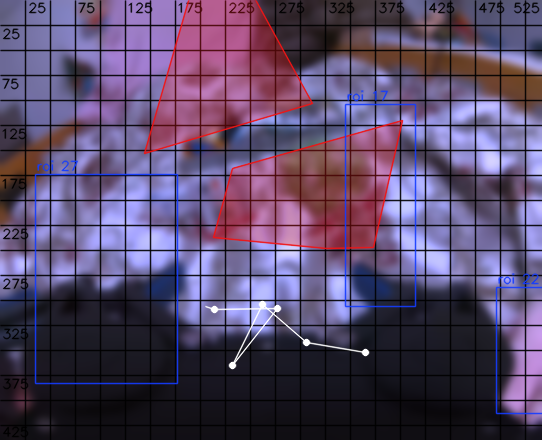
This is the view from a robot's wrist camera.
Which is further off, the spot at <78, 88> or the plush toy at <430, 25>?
the spot at <78, 88>
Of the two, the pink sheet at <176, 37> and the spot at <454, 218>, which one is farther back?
the pink sheet at <176, 37>
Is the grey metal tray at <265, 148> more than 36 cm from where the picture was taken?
yes
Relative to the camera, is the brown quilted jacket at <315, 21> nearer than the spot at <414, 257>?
no
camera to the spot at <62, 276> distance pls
32.7 cm
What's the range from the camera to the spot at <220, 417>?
3.6 cm
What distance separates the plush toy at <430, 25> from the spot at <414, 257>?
71.3 cm
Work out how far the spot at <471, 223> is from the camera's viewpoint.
25.7 cm
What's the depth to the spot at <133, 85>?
96.4 cm
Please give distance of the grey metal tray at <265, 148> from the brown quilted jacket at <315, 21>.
61.2 cm
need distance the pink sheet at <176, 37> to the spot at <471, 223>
138.1 cm
